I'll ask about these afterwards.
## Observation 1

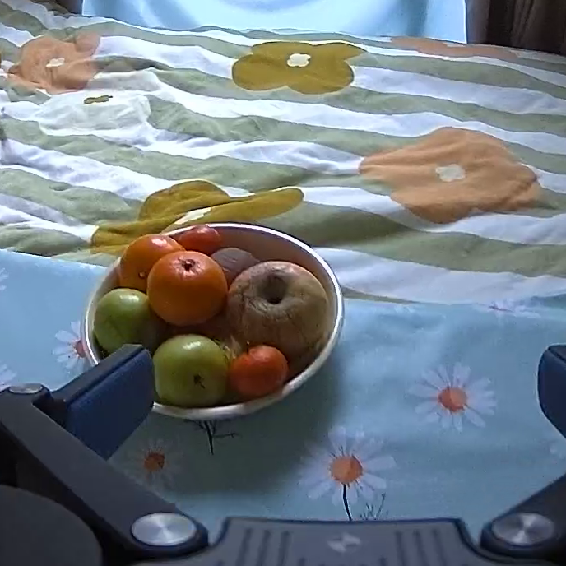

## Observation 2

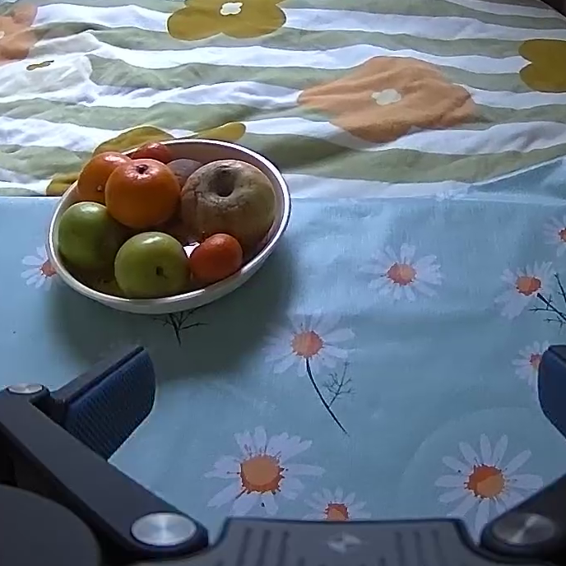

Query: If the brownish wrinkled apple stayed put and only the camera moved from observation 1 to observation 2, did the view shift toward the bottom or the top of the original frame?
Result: The bottom
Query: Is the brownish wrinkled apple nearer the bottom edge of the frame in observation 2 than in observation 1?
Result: No
